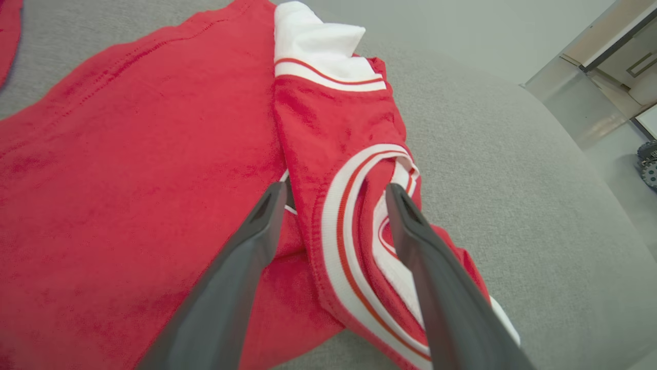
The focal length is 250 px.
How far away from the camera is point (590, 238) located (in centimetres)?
28.8

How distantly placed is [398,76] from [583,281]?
0.985 ft

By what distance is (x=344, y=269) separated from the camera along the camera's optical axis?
12.5cm

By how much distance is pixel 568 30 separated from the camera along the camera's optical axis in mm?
795

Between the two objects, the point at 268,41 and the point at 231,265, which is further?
the point at 268,41

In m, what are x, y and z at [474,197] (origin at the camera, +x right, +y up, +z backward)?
(0.138, -0.021, -0.236)

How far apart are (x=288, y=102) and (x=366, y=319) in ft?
0.484

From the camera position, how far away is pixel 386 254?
129 millimetres

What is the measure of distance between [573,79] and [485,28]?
311.7cm

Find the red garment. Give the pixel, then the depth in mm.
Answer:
(129, 180), 137 mm

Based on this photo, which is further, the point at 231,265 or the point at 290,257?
the point at 290,257

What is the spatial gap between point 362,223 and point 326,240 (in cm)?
2.2

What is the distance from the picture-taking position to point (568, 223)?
0.928 feet

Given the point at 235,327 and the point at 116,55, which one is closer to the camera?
the point at 235,327

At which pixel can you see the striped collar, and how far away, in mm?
(354,216), 139 mm

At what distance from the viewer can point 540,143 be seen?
365mm

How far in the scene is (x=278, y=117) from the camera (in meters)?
0.176

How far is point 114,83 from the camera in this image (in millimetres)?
160

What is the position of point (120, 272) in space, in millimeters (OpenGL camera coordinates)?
(-102, -47, -118)
